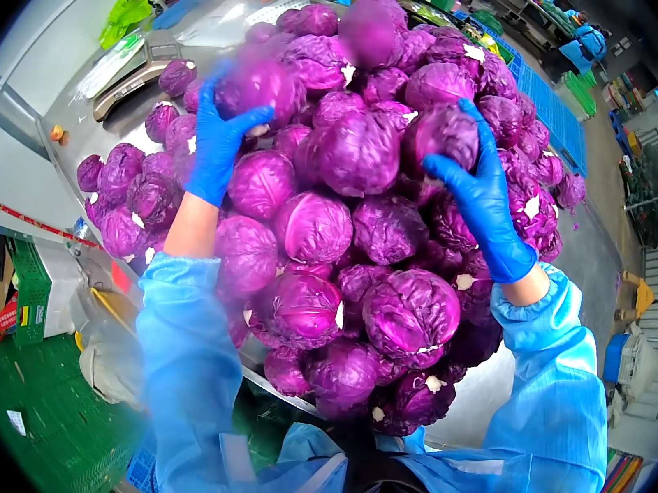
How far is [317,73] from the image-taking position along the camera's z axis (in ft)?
1.149

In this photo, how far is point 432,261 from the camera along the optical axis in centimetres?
36.7

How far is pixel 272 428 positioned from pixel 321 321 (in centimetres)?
80.7

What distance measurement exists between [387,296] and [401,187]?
7.35 inches

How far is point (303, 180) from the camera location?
0.385 meters

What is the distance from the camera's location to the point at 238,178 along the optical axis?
1.110ft

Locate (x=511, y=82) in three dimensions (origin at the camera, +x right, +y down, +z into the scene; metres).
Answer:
(0.372, -0.337, 0.333)

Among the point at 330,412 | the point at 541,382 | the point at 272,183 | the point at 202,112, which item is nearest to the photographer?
the point at 541,382

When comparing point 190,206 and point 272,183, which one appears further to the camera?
point 272,183

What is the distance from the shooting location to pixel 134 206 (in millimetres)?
339

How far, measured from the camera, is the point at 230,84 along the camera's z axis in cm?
24.7

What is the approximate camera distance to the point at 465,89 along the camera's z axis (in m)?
0.295

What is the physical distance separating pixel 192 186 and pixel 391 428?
20.25 inches

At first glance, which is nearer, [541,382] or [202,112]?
[541,382]

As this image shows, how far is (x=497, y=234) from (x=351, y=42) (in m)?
0.392

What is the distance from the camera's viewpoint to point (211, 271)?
0.276 m

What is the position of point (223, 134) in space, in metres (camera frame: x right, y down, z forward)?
(-0.125, -0.130, 0.258)

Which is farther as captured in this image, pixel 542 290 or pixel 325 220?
pixel 325 220

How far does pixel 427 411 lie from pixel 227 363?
0.321 m

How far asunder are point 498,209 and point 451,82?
22.2 centimetres

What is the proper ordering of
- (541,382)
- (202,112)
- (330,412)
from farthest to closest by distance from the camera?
1. (330,412)
2. (202,112)
3. (541,382)

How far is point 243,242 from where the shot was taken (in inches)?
13.04

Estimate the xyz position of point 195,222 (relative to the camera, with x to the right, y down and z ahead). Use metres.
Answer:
(-0.156, -0.027, 0.266)
